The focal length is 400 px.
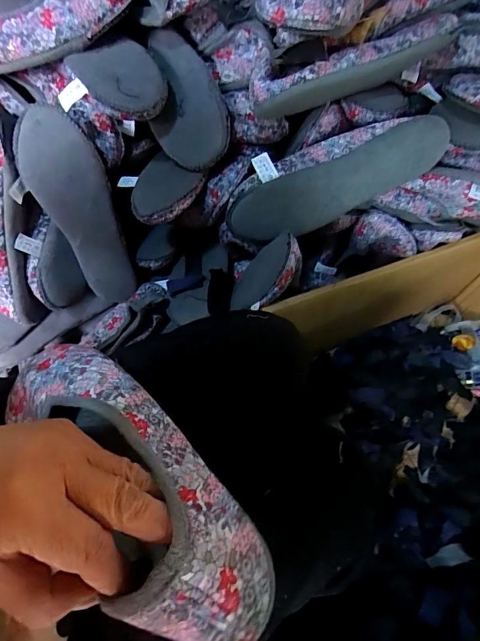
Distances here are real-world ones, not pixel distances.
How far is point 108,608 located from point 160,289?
437 mm

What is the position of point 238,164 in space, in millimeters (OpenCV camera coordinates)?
(-3, -187, 470)

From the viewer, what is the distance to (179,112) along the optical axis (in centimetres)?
43.7

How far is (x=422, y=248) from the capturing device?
0.55 m

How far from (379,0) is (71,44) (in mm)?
345

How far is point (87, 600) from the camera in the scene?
188 millimetres

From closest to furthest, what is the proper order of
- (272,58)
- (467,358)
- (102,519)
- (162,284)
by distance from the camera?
(102,519) < (272,58) < (162,284) < (467,358)

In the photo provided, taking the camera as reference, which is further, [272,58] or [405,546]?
[405,546]

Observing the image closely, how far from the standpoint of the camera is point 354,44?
42.7 cm

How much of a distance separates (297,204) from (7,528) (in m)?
0.41

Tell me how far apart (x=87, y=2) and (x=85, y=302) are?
14.52 inches

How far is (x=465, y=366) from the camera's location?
29.75 inches

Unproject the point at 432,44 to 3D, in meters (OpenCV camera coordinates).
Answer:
(0.213, -0.308, 0.438)

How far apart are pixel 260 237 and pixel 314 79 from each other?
0.18 m

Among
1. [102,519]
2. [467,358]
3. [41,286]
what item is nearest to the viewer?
[102,519]

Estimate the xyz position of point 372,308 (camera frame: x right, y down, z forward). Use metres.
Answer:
(0.211, -0.021, 0.642)

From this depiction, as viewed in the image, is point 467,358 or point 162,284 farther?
point 467,358

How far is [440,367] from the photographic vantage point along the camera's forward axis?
76.0 cm

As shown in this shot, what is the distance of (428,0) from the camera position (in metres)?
0.45

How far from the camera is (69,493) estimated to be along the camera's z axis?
0.18 meters

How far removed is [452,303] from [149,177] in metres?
0.64

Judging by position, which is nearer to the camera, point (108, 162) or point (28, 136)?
point (28, 136)

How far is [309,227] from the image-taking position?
49.7cm
